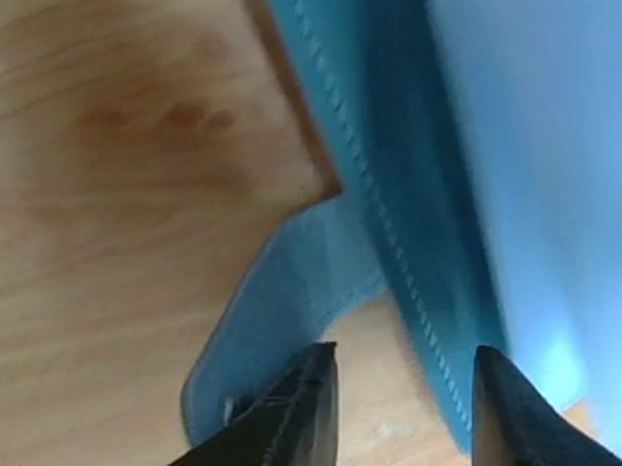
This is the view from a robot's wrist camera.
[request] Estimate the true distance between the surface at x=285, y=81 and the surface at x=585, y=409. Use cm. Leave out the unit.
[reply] 8.2
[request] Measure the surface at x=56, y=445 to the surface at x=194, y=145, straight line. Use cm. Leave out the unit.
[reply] 6.0
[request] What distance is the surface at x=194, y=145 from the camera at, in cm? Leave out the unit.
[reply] 13.7
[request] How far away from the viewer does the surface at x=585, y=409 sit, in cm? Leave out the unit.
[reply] 15.5
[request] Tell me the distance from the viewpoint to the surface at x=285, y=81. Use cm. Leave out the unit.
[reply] 13.6
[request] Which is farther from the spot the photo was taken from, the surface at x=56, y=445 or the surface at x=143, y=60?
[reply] surface at x=56, y=445
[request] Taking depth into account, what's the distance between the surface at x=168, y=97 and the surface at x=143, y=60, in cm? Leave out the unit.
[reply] 0.7
